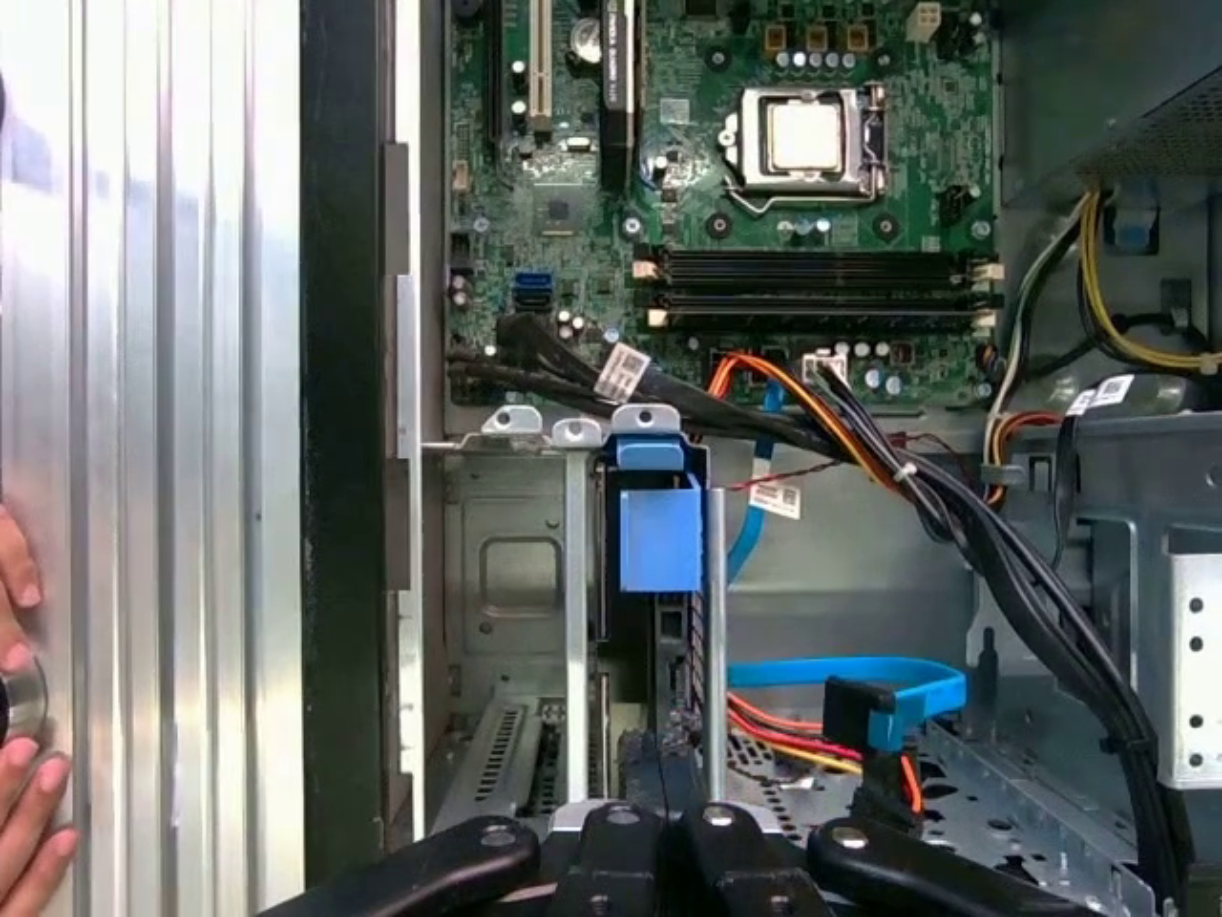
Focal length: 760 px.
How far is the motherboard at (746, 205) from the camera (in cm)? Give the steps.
Real size ≈ 24.3 cm
Endpoints: (451, 205), (993, 205)
Apparent size = 993 - 451 = 542 px
Depth = focal length · real size / apparent size = 760 · 24.3 / 542 = 34.1 cm
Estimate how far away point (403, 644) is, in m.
0.182
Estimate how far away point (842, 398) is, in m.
0.294
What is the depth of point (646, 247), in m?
0.314
